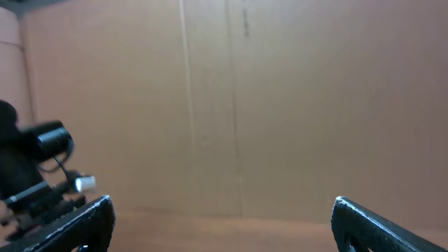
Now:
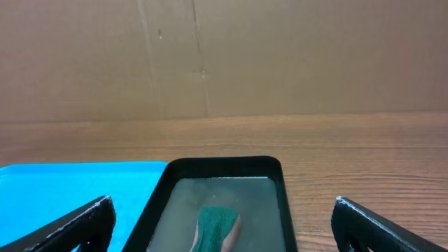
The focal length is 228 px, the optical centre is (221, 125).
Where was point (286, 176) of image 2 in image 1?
out of view
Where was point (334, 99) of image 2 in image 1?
[372, 209]
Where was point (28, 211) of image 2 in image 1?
out of view
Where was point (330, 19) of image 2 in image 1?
[358, 135]
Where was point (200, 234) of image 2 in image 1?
out of view
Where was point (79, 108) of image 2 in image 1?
[124, 197]
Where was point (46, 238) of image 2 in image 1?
on the gripper
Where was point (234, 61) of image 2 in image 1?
[269, 166]
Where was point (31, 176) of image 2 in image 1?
out of view
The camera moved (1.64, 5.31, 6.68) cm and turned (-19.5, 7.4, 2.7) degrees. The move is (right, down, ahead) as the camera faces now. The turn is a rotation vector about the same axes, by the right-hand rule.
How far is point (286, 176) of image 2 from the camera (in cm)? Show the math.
Same point in image 1: out of view, so can't triangulate
Depth by eye ≈ 39.0 cm
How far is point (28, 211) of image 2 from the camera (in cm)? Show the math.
Same point in image 1: out of view, so can't triangulate
Depth by eye ≈ 37.1 cm
